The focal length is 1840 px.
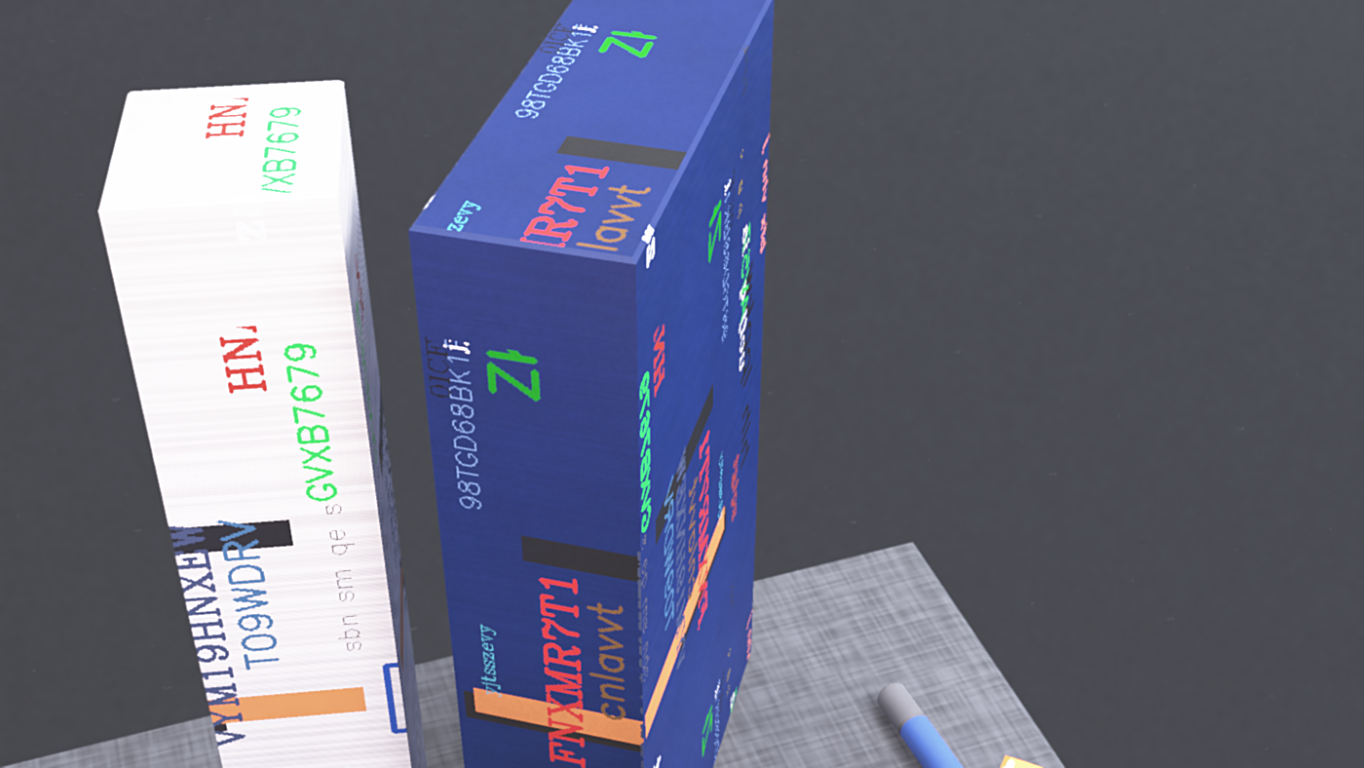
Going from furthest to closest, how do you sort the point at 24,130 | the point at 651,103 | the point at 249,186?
the point at 24,130 → the point at 651,103 → the point at 249,186

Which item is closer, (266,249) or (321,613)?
(266,249)

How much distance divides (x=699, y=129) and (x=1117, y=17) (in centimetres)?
265.0

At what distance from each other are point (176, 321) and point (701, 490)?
116 millimetres

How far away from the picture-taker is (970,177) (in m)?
2.454

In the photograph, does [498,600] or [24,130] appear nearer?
[498,600]

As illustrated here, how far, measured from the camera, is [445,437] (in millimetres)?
328

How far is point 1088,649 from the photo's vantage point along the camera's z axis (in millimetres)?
1759

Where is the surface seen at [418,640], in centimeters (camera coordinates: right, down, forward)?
(-25.3, 24.7, 176.6)

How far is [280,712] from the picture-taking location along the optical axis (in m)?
0.380

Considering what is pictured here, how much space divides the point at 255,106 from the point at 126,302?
0.043 metres

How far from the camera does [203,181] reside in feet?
1.017

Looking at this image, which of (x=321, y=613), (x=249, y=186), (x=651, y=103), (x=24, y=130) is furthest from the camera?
(x=24, y=130)

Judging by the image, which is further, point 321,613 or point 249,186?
point 321,613

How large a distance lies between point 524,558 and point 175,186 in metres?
0.092

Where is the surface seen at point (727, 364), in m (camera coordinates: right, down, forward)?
(0.010, -0.004, 0.387)

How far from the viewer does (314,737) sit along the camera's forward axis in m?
0.385

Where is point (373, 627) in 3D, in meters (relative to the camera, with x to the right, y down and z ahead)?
(-0.062, 0.049, 0.368)

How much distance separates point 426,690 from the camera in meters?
0.477

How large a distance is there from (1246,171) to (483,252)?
7.624 feet

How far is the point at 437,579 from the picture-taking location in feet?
6.018

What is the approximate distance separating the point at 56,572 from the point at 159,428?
1610 mm

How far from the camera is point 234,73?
2.685m
